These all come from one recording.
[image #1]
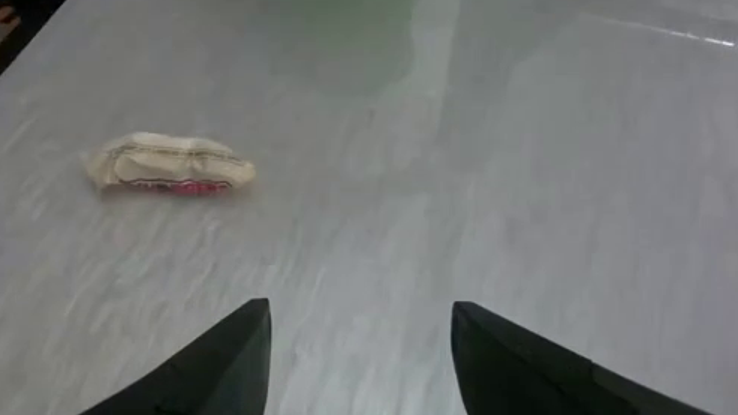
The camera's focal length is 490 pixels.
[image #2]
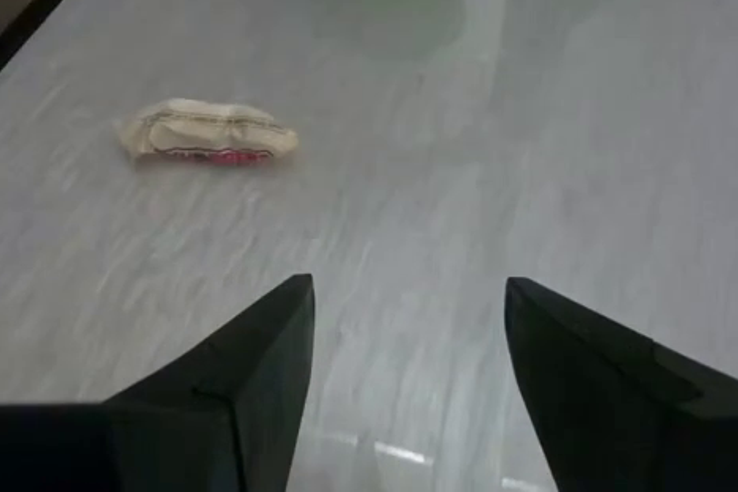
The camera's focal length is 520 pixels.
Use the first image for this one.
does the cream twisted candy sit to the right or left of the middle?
Left
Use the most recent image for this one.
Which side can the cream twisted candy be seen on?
Left
